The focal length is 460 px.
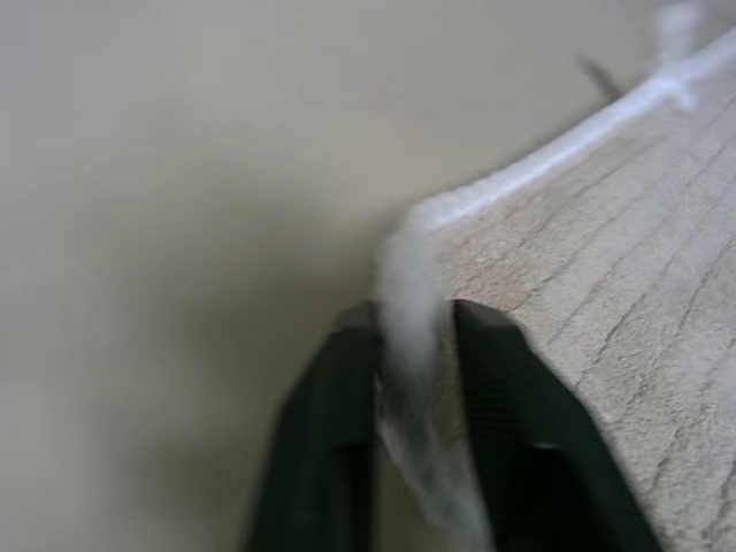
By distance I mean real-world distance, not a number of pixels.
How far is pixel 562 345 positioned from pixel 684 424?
0.032 metres

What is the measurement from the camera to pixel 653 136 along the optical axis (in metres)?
0.165

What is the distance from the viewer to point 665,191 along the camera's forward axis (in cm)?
15.0

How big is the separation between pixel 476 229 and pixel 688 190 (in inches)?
3.46

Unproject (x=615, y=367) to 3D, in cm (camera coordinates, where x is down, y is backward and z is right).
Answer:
(2.2, -10.9, 6.0)

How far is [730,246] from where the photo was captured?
0.462 feet

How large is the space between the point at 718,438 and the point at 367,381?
0.088 m

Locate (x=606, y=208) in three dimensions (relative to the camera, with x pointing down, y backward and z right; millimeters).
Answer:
(-21, -137, 73)

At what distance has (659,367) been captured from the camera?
0.111 m

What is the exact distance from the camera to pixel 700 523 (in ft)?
0.298

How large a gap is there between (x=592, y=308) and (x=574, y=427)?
60 mm

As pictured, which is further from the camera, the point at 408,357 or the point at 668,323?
the point at 668,323

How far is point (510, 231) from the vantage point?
12.4 centimetres

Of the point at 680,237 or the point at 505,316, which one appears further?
the point at 680,237

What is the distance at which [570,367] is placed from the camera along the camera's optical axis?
10.6 centimetres

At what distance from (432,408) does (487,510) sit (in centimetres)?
2.0

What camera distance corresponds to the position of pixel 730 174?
162 mm

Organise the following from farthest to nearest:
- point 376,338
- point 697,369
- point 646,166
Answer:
point 646,166, point 697,369, point 376,338

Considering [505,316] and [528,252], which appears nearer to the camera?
[505,316]

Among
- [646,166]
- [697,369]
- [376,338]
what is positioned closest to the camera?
[376,338]

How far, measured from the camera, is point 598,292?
0.119 metres

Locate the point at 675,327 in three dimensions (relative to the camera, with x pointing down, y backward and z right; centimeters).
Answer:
(1.3, -11.8, 8.2)

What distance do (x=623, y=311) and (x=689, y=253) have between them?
1.53 inches
